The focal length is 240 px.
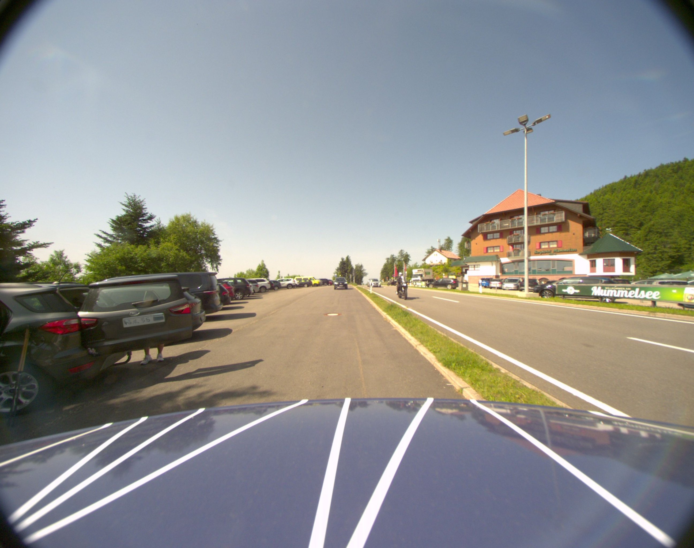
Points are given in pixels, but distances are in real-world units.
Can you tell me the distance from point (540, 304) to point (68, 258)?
33755 mm

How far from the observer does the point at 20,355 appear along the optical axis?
113 inches

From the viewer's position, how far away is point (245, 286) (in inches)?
725

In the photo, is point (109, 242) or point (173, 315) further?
point (109, 242)

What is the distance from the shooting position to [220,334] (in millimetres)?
7359

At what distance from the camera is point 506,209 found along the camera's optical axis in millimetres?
48740

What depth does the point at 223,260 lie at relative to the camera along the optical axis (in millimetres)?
28680

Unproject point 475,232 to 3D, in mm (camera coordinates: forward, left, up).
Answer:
(54536, -28570, 9820)

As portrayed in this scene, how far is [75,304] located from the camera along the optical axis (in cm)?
412

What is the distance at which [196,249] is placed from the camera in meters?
26.9

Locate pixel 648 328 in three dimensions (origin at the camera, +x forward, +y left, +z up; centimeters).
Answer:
(684, -842, -145)

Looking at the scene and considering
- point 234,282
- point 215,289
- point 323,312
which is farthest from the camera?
point 234,282

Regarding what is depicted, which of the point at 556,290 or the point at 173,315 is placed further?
the point at 556,290

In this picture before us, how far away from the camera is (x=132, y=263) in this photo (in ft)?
62.3

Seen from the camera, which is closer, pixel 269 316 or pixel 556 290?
pixel 269 316

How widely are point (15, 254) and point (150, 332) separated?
452 inches

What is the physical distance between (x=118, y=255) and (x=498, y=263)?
5887cm

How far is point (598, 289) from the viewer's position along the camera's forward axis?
10584 mm

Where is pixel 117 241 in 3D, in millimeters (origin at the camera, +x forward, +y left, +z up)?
(20938, 19842, 3022)

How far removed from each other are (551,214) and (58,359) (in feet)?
192

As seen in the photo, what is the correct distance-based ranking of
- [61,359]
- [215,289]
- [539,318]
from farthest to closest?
[215,289]
[539,318]
[61,359]

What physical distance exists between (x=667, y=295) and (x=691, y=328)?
93.2 inches

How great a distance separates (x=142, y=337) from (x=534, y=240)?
58.7 m
